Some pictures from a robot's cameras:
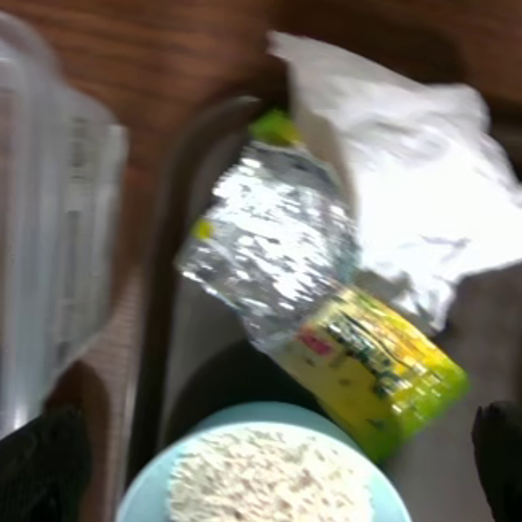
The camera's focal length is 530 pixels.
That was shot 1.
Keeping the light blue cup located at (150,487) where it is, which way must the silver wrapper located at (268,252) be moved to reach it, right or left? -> left
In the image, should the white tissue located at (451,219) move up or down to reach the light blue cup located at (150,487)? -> down
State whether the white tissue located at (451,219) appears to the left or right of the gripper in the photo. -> right
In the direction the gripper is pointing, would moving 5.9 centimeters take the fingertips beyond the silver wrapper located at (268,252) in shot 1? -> no
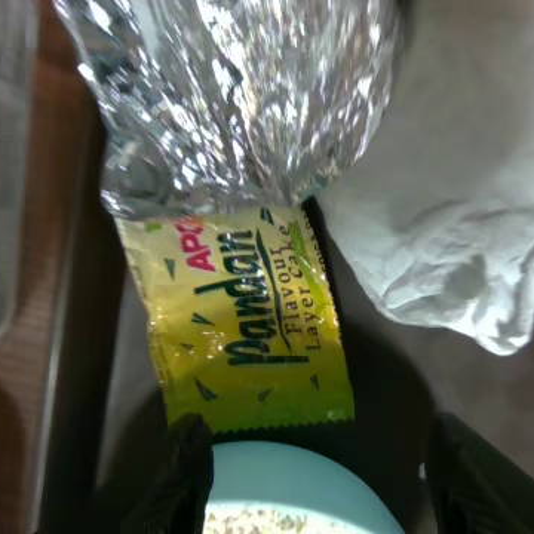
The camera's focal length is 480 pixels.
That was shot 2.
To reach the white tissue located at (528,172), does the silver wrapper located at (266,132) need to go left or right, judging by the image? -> right
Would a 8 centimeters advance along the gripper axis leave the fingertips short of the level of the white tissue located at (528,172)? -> no
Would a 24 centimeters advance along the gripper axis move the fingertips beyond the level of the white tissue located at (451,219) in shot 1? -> yes
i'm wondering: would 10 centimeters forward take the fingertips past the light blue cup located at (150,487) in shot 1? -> yes
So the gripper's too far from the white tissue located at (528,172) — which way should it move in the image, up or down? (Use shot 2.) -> up
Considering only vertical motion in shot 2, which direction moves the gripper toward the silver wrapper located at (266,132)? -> up
